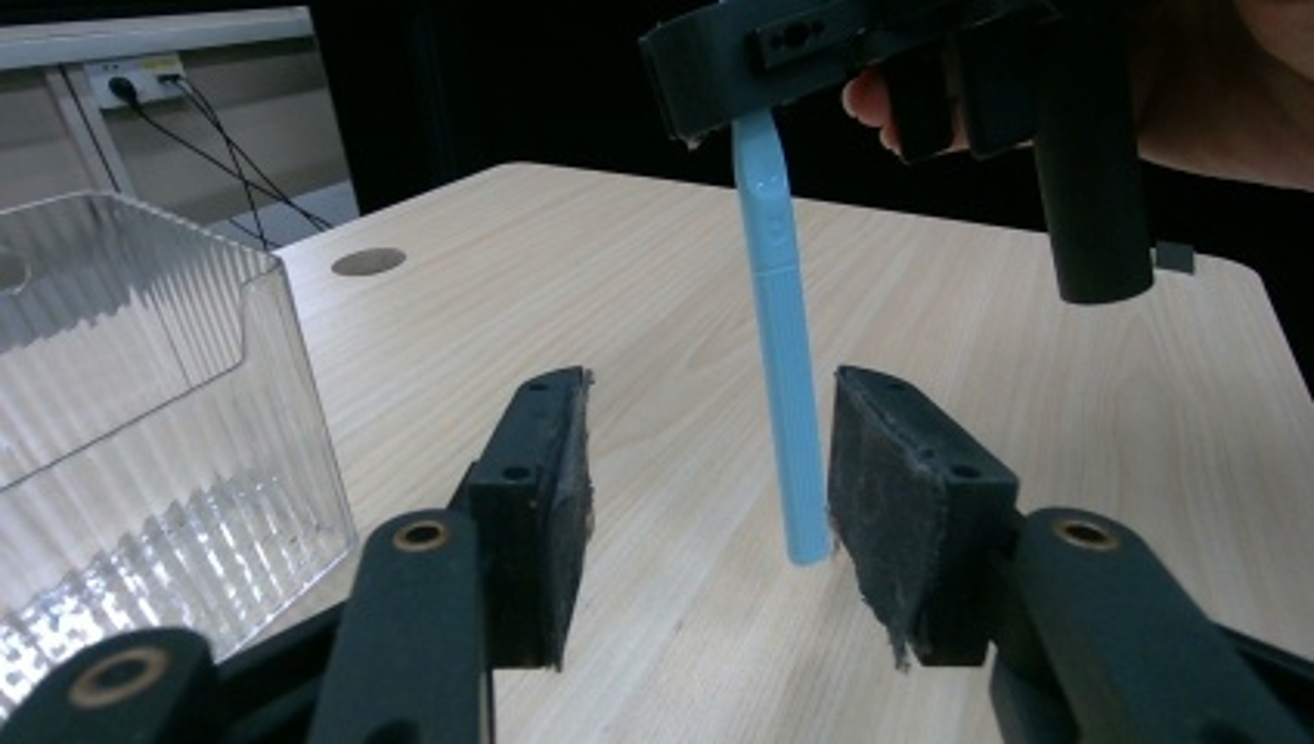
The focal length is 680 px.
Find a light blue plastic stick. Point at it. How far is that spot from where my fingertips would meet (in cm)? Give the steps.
Where the fingertips would meet: pixel (714, 416), depth ≈ 11.4 cm
Light blue plastic stick: pixel (760, 156), depth ≈ 15.6 cm
Ahead = object depth - fingertip depth = 15.6 - 11.4 = 4.2 cm
Right of the fingertips ≈ 1.4 cm
Down from the fingertips ≈ -5.7 cm
Total distance = √(ahead² + right² + down²) = √(4.2² + 1.4² + (-5.7)²) = 7.2 cm
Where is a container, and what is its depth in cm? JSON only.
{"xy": [175, 519], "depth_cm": 17.4}
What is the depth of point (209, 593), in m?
0.19
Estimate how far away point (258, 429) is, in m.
0.19
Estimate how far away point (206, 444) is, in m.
0.18
